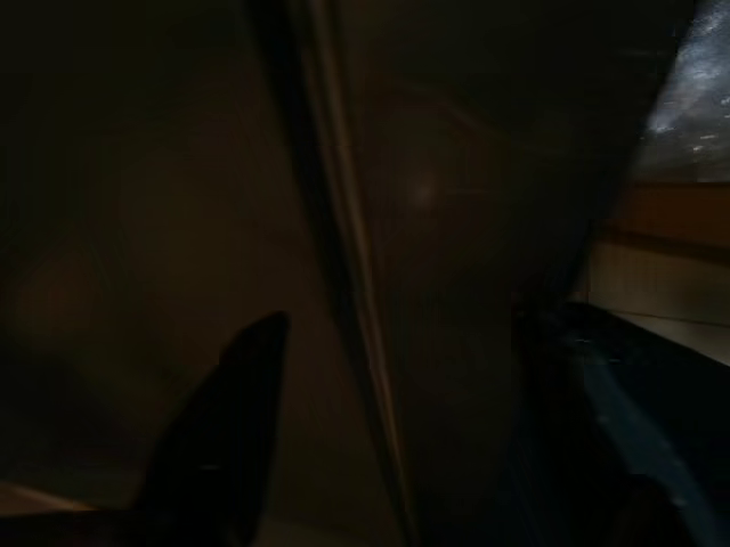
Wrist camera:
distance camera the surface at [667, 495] 6.0 cm
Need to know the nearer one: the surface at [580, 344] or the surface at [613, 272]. the surface at [580, 344]
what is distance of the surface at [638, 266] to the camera 85.4 cm
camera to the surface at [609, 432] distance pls 6.9 cm
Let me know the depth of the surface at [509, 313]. 11.0 cm
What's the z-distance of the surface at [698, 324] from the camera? 79.9 cm
